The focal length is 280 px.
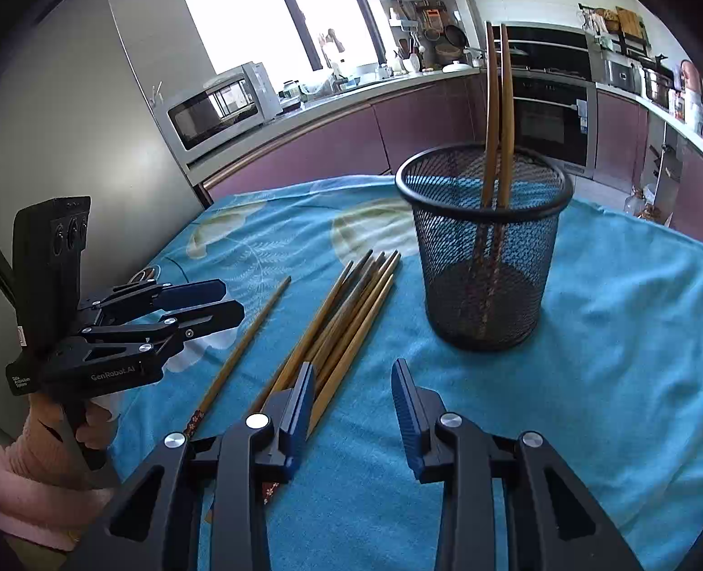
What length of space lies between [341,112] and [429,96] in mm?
660

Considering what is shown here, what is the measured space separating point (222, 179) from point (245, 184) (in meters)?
0.07

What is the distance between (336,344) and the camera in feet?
0.61

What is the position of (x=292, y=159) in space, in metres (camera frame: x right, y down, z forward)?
(-0.184, -0.399, 0.798)

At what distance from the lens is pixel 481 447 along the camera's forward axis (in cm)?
6.1

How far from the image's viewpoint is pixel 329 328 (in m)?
0.20

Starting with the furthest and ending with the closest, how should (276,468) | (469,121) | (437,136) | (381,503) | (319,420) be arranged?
1. (469,121)
2. (437,136)
3. (319,420)
4. (381,503)
5. (276,468)

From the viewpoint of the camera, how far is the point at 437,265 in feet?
0.44

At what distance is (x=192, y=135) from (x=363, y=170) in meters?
0.65

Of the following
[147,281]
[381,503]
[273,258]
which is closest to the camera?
[381,503]

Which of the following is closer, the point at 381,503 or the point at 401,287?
the point at 381,503

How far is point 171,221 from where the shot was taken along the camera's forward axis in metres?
0.51

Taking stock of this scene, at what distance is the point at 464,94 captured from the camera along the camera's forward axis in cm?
145.3

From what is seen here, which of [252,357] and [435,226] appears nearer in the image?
[435,226]

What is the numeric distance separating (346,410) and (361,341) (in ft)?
0.16

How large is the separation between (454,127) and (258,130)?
4.232 feet

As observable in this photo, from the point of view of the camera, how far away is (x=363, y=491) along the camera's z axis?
0.375 feet

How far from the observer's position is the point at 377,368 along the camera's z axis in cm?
16.9

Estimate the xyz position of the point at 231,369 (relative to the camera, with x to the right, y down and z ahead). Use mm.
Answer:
(-96, 66, 201)

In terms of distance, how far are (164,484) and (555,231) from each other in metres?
0.17

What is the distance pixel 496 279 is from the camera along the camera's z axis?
0.12 metres

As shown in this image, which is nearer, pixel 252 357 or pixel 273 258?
pixel 252 357

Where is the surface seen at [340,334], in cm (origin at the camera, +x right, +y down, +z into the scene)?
(-0.7, 3.4, 19.0)
